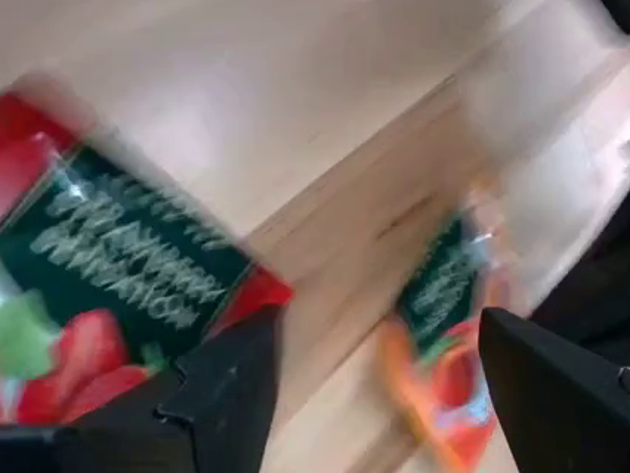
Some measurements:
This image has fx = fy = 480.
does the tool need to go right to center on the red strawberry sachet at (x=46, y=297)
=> no
